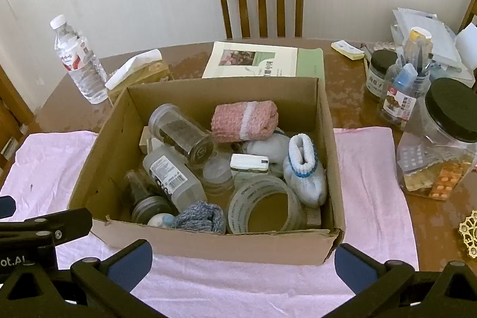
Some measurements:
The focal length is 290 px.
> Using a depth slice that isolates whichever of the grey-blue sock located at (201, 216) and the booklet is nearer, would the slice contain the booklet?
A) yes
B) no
B)
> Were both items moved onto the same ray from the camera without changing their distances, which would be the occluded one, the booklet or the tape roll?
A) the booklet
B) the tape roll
A)
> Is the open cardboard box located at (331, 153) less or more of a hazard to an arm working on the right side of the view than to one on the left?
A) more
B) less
A)
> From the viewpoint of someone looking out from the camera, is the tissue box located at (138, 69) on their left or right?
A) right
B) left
B)
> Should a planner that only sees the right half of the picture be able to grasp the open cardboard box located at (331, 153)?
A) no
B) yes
B)
